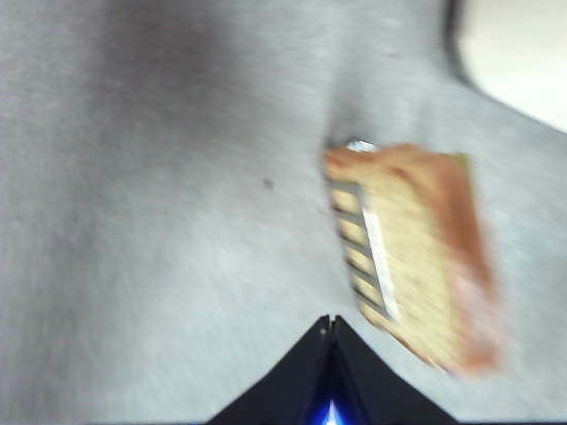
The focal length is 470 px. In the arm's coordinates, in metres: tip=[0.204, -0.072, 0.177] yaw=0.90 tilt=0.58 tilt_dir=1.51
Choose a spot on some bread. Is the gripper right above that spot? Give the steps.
Bread: pixel (427, 258)
Where the gripper would land: (196, 279)
Gap right in the image: about 0.070 m
Gap up in the image: about 0.017 m
Image right, in the arm's axes = (cos(yaw), sin(yaw)) = (cos(0.90), sin(0.90)) = (0.622, 0.783)
Image up, in the arm's axes = (-sin(yaw), cos(yaw)) = (-0.783, 0.622)
Move = gap right * image right + gap up * image up = 0.070 * (0.622, 0.783) + 0.017 * (-0.783, 0.622) = (0.030, 0.065) m
New position = tip + move = (0.204, -0.072) + (0.030, 0.065) = (0.234, -0.007) m
Distance to move = sqrt(0.030^2 + 0.065^2) = 0.072 m
Lined up (within 0.02 m)? 0.072 >= 0.02, so no
